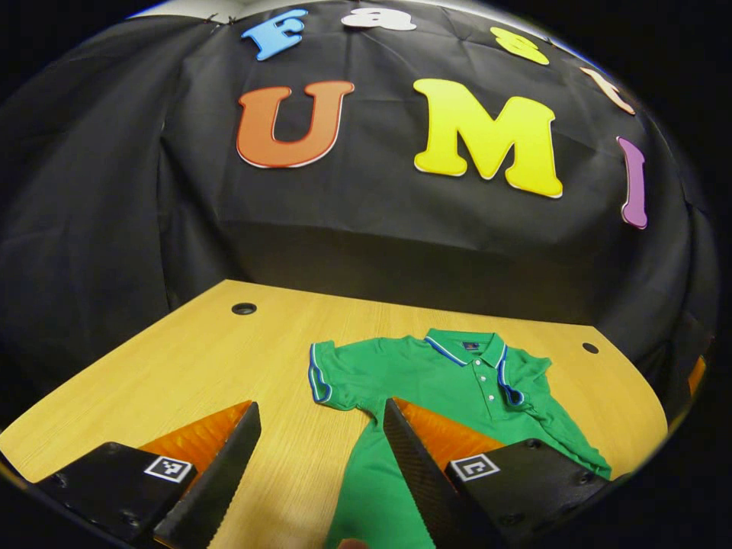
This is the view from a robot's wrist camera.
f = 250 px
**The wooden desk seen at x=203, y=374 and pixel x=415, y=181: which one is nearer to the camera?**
It's the wooden desk seen at x=203, y=374.

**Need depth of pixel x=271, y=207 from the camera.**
The depth is 49.3 cm.

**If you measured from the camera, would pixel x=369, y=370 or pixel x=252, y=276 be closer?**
Closer: pixel x=369, y=370

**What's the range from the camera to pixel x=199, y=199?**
Pixel x=199, y=199 sits about 47.7 cm away.

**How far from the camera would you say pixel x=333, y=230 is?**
Estimated at 51.3 cm.

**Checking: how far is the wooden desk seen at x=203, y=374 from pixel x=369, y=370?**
I'd say 23.4 cm.

